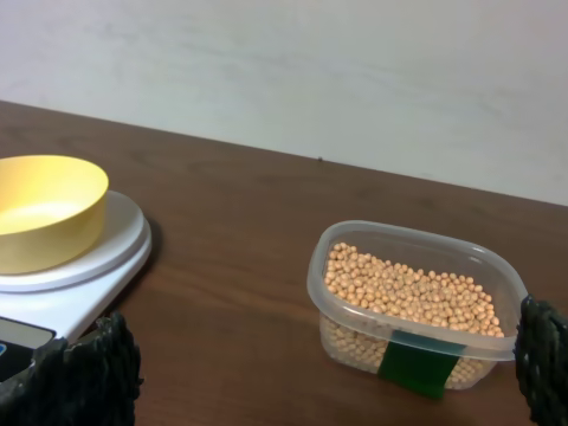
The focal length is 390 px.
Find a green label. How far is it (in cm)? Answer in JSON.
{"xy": [415, 367], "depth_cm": 26.3}
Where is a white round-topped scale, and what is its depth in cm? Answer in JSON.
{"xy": [121, 240], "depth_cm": 32.6}
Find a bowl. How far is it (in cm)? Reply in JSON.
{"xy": [20, 201], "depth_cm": 32.7}
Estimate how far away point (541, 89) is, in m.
0.523
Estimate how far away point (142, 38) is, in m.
0.575
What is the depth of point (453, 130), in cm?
56.8
